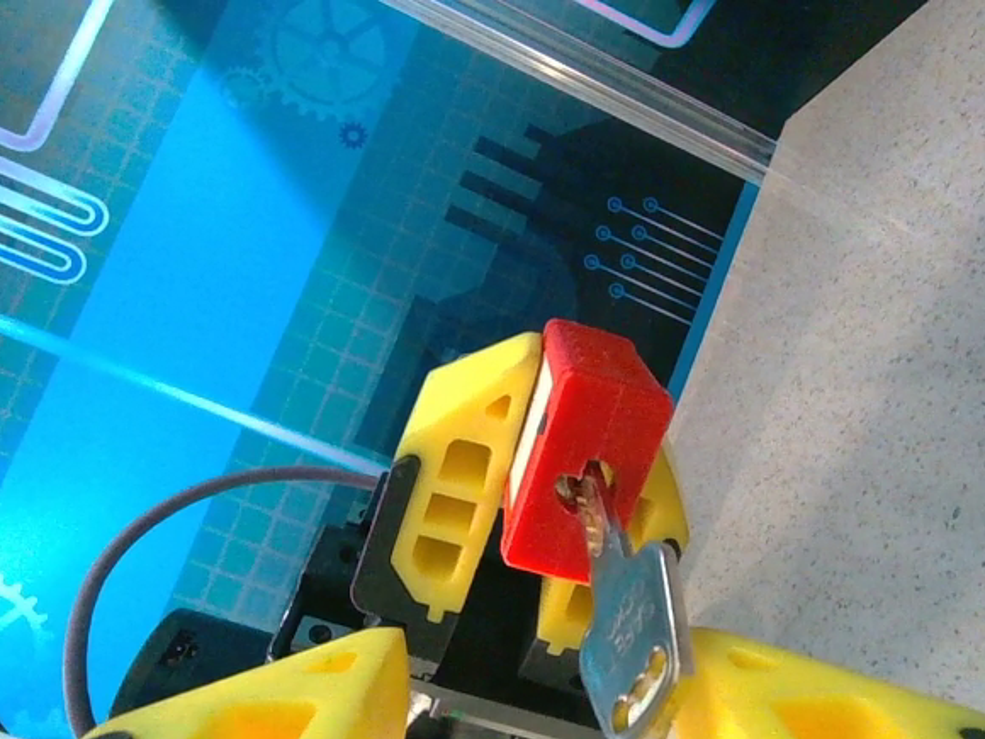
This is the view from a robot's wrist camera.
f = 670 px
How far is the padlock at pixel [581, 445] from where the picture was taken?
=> about 11.4 centimetres
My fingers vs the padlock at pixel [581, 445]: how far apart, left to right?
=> 0.7 centimetres to the right
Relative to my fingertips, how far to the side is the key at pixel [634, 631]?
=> 1.1 centimetres to the right
